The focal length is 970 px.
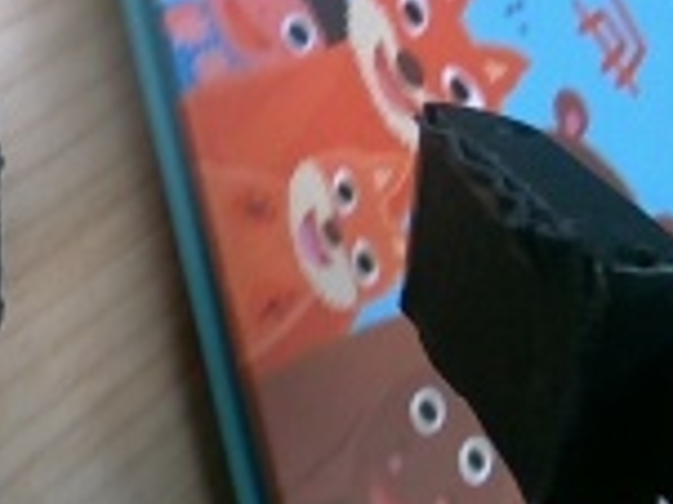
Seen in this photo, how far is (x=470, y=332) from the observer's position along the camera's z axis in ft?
0.309

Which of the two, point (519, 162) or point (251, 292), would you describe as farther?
point (251, 292)

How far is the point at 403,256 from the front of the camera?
0.134 m

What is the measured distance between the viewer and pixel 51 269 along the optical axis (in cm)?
12.5

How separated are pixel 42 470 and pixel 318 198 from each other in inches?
1.97

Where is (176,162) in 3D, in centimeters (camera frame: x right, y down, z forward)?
(-2.1, -1.1, 12.4)

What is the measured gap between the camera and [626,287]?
0.249 feet

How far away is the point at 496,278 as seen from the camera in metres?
0.089

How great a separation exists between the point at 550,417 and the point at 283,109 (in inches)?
2.41

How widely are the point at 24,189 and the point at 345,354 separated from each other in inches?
1.86

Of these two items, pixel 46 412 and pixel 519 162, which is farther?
pixel 46 412

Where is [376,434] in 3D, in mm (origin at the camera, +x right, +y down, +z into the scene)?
(4, 23, 132)

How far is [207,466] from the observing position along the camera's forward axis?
0.443ft

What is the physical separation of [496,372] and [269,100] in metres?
0.054

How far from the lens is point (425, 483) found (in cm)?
13.6

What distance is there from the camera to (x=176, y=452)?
0.132m

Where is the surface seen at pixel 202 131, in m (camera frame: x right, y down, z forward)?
(-0.017, -0.015, 0.122)

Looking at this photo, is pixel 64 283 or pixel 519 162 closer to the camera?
pixel 519 162

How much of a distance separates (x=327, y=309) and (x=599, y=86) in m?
0.066

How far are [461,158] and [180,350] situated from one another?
56 millimetres

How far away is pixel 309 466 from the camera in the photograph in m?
0.127
